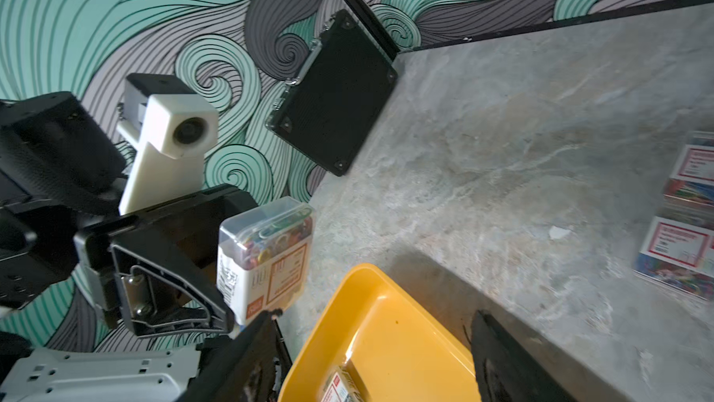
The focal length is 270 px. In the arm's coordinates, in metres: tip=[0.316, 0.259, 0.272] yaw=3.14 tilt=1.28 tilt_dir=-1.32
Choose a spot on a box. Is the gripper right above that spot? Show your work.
Box: at (264, 237)
Going straight down, the gripper lands at: (547, 390)
Error right in the image ~ -0.049 m
Error up in the image ~ 0.041 m
Image right, in the arm's axes = (cos(yaw), sin(yaw)) = (cos(3.14), sin(3.14)) = (-1.000, 0.002)
Image up, in the arm's axes = (-sin(yaw), cos(yaw)) = (-0.002, -1.000)
Move = error right * image right + error up * image up = -0.049 * (-1.000, 0.002) + 0.041 * (-0.002, -1.000) = (0.049, -0.041) m
Target = tip + move = (0.316, 0.259) + (0.049, -0.041) = (0.365, 0.218) m
Distance to move = sqrt(0.049**2 + (-0.041)**2) = 0.064 m
Lined up (within 0.02 m)? 0.064 >= 0.02, so no
